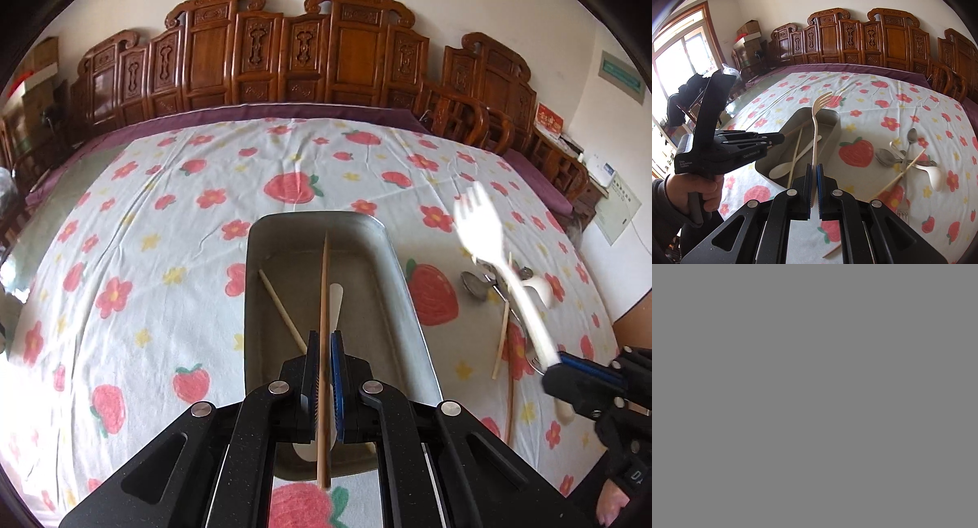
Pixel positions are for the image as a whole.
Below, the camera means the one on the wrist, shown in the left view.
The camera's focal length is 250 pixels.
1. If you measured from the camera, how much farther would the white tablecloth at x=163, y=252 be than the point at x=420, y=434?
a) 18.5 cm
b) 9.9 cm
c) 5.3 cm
a)
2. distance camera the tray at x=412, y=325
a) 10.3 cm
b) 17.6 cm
b)
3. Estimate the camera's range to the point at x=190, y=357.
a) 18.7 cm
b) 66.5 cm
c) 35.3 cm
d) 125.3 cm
a)
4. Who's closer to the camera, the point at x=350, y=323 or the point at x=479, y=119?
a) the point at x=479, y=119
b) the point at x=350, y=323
b)
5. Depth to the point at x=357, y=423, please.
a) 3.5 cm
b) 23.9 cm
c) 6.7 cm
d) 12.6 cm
c)
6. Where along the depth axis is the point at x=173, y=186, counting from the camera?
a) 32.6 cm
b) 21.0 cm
a)
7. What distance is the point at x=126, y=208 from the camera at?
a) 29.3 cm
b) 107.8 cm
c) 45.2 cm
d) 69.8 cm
a)
